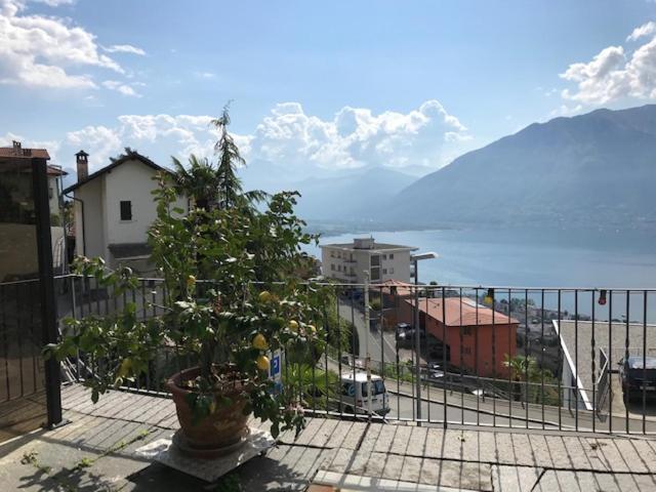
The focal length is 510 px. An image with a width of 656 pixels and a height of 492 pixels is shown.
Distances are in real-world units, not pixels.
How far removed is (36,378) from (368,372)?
2.55m

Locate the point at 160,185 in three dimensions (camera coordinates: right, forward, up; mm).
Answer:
(-1193, 3658, 434)

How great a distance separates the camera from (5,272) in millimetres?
3873

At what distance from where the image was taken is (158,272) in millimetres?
3574

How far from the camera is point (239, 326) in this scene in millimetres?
2666

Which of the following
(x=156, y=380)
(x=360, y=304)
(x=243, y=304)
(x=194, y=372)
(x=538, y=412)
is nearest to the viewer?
(x=243, y=304)

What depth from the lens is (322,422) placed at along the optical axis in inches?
160

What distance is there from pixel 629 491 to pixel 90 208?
99.5 feet

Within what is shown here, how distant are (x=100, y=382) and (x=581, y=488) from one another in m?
2.98

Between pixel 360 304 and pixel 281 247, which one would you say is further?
pixel 360 304

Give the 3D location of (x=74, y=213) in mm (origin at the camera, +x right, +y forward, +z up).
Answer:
(-14893, 30172, 1895)

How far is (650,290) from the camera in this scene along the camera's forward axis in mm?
3695

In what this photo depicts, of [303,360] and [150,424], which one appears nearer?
[303,360]

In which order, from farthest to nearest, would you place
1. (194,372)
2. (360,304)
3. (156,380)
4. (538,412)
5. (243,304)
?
(538,412) > (360,304) > (156,380) > (194,372) > (243,304)

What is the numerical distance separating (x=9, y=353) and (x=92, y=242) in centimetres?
2749

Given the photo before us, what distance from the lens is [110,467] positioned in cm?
338

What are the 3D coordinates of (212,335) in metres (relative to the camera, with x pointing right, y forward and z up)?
(-0.64, 2.87, -0.50)

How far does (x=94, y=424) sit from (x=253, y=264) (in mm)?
2126

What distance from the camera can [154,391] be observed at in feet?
16.3

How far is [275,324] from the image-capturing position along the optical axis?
2.69 m

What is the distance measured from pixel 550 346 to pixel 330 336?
35.1m

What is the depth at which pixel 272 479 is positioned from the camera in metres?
3.17
